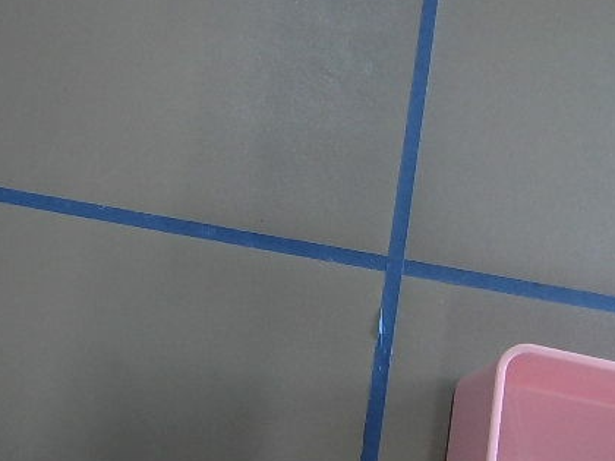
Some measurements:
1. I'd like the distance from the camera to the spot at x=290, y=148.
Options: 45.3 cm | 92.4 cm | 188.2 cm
45.3 cm
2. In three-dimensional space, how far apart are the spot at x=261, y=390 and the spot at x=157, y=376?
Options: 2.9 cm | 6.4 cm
6.4 cm
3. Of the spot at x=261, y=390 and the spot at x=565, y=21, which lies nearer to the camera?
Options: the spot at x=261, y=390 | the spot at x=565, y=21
the spot at x=261, y=390
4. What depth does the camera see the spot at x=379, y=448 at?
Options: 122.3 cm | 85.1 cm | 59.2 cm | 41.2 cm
41.2 cm
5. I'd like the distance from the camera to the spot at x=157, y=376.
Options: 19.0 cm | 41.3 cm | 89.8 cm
41.3 cm
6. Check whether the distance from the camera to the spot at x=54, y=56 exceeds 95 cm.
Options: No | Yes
No
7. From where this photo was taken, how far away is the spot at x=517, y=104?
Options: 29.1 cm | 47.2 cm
47.2 cm
